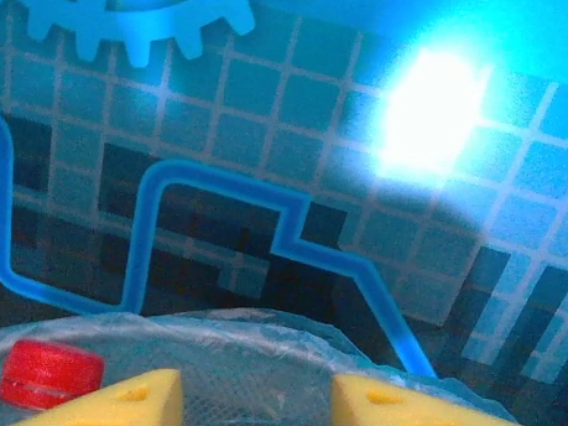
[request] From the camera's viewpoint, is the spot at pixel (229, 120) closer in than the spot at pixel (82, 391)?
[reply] No
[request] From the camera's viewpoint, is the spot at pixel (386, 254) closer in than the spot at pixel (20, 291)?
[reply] Yes
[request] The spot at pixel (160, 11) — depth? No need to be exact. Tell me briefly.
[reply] I'd estimate 0.30 m.
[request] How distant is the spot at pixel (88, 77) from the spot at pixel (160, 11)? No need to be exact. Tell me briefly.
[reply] That's roughly 0.07 m.
